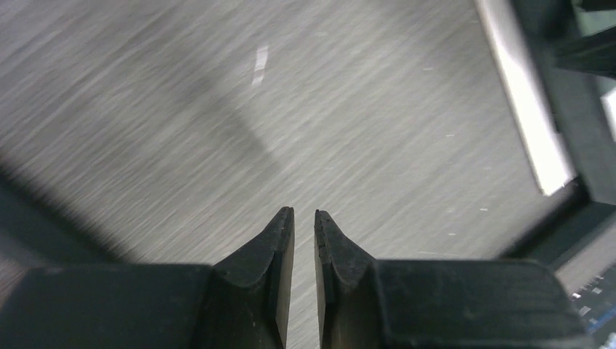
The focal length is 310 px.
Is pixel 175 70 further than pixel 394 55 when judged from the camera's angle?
No

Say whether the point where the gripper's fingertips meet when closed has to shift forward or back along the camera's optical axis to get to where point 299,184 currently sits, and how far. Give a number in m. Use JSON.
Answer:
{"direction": "forward", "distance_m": 0.066}

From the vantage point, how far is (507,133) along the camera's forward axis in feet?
0.804

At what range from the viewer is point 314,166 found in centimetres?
21.5

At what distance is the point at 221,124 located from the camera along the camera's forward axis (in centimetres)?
19.1

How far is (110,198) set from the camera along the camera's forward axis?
18.9 centimetres

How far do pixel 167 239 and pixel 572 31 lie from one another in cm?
32.2

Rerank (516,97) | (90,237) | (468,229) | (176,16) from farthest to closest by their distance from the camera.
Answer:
(468,229), (516,97), (90,237), (176,16)

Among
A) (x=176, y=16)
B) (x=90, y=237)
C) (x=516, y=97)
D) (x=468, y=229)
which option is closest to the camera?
(x=176, y=16)

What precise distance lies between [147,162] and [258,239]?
0.122 m

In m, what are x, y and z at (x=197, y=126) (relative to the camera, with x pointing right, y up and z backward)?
(-0.066, 0.030, -0.188)

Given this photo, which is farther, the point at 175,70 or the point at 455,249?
the point at 455,249

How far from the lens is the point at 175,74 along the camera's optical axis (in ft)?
0.579

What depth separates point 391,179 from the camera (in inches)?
9.15

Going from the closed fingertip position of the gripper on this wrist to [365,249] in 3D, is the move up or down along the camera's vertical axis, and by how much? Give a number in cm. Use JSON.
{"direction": "down", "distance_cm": 3.9}

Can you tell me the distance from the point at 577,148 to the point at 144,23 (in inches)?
13.06

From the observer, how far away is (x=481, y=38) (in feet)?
0.706

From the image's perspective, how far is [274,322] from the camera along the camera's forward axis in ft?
0.235

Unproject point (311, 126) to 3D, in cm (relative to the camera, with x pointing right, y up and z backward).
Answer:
(0.2, 3.3, -20.6)

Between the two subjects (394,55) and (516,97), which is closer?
(394,55)

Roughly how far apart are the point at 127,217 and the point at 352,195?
15.0cm

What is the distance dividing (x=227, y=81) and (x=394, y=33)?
110 mm

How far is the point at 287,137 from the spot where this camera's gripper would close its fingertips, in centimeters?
7.0

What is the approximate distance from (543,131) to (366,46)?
169 mm

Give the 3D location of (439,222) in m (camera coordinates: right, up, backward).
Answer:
(0.108, -0.037, -0.256)

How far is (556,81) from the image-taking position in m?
0.234

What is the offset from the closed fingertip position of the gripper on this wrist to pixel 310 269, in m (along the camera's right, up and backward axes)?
(0.005, -0.053, -0.090)
